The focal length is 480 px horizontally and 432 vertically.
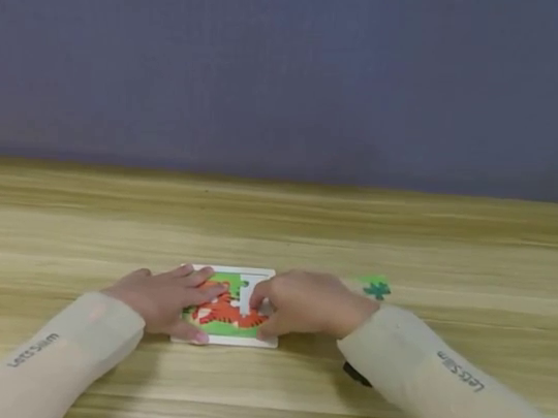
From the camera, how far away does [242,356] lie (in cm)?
46.6

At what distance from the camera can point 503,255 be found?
634 millimetres

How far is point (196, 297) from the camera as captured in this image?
0.49 m

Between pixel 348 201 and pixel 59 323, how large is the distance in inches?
16.45

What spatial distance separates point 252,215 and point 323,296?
0.22 m

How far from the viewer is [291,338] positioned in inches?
19.15

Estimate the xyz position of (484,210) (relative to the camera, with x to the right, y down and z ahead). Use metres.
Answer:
(0.272, 0.006, 0.692)

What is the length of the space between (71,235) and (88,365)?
264 millimetres

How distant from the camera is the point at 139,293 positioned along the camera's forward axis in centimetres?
42.2

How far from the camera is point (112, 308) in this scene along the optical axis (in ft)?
1.20

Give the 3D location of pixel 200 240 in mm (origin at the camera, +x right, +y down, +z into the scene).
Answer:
(-96, 43, 578)

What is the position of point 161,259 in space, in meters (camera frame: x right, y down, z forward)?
(-0.138, 0.065, 0.548)

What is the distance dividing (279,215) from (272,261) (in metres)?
0.08

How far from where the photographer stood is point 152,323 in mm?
419

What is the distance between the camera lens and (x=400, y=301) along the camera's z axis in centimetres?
55.3

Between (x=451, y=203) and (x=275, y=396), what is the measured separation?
39.5 cm

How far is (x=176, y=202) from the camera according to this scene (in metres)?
0.62
